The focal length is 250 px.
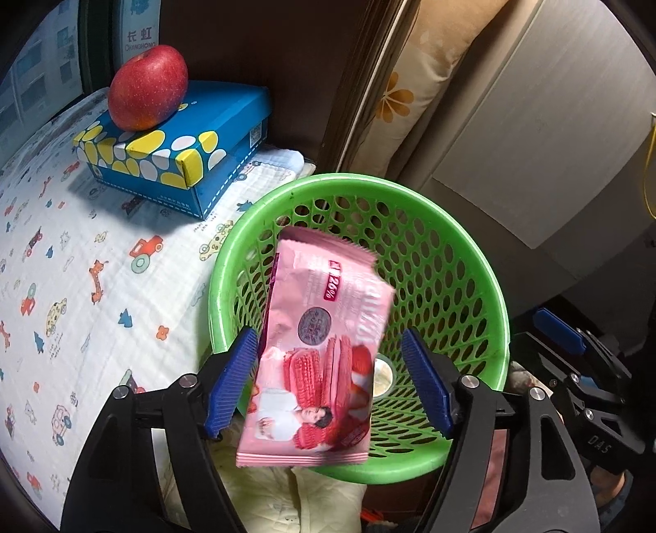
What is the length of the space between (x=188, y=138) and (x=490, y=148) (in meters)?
0.516

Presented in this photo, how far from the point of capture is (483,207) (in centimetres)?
50.9

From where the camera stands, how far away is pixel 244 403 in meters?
0.125

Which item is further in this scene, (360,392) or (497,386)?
(497,386)

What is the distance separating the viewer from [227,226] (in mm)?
235

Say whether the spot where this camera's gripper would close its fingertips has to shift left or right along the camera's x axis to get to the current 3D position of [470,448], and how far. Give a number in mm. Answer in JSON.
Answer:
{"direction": "right", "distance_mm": 36}

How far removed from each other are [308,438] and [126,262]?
0.755 ft

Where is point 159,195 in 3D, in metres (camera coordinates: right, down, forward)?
(-0.180, -0.073, 0.216)

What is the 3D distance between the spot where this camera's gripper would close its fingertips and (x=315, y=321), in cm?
1.4

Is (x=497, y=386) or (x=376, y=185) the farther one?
(x=376, y=185)

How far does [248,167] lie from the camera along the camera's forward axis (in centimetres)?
28.3

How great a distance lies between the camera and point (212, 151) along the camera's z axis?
18.9 centimetres

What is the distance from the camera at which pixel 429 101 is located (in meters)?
0.455

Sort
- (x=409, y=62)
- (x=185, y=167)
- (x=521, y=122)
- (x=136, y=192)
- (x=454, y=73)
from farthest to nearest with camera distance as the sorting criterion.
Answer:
1. (x=454, y=73)
2. (x=409, y=62)
3. (x=521, y=122)
4. (x=136, y=192)
5. (x=185, y=167)

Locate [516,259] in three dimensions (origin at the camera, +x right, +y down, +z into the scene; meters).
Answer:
(0.532, -0.015, 0.579)

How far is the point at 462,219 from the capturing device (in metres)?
0.565

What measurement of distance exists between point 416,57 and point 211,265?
53.5 centimetres

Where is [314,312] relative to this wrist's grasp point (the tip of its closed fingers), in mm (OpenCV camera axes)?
(-7, -12, -9)

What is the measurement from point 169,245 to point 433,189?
1.773 feet

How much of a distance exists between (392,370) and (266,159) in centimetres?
32.2

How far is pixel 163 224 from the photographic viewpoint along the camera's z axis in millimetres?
221

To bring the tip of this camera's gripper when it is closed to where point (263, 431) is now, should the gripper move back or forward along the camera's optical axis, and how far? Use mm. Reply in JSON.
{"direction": "back", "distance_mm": 30}

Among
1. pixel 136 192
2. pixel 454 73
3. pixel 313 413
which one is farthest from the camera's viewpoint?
pixel 454 73

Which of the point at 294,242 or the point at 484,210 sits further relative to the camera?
the point at 484,210

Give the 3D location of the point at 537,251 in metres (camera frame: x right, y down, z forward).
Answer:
(0.571, -0.036, 0.523)

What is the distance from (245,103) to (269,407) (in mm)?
263

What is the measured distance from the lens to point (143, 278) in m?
0.190
